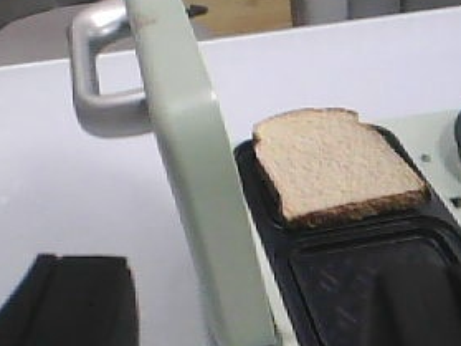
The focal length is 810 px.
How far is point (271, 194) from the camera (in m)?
0.58
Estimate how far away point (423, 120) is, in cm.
67.8
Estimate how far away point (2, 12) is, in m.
1.68
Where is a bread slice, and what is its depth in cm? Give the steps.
Position in the image: (331, 168)
Edge pixels: (268, 178), (393, 149)
Apparent size = √((393 − 268)² + (178 − 149)²) = 128 px
True size ≈ 10.1 cm
Distance from the camera = focal length × true size / apparent size = 810 × 10.1 / 128 = 63.9 cm
